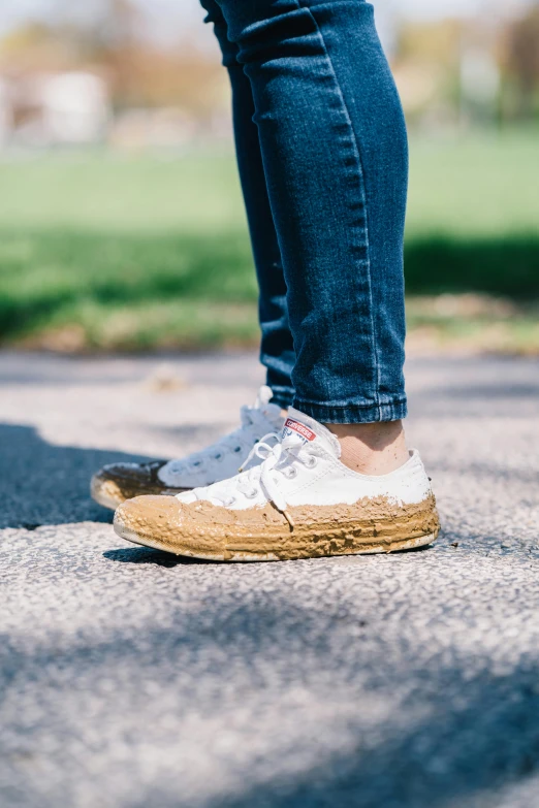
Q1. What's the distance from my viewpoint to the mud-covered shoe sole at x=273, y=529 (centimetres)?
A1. 118.5 centimeters

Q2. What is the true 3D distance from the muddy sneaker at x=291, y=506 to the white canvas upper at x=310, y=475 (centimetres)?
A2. 3.0 centimeters

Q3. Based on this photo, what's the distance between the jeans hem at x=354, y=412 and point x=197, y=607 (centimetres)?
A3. 21.7 centimeters

